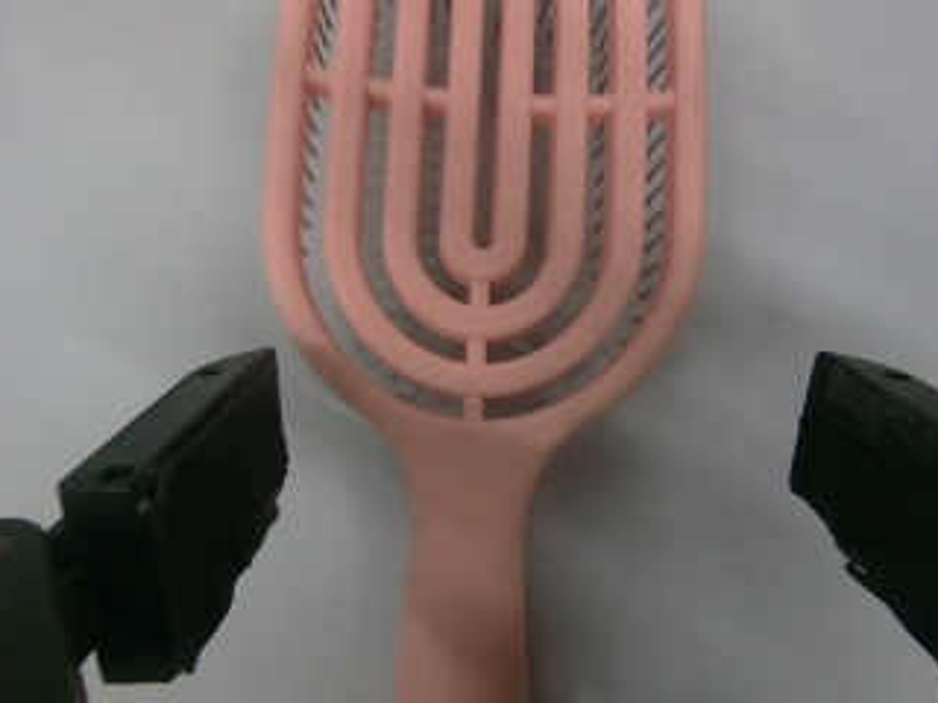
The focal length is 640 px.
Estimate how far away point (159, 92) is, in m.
0.141
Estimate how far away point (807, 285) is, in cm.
14.2
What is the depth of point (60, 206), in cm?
13.7
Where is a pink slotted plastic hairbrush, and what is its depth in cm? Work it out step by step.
Location: (485, 206)
Edge pixels: (303, 351), (663, 351)
Size in the image = 663 - 303 = 360 px
Actual size ≈ 6.0 cm
Distance from the camera = focal length * actual size / size in the image = 640 * 6.0 / 360 = 10.7 cm
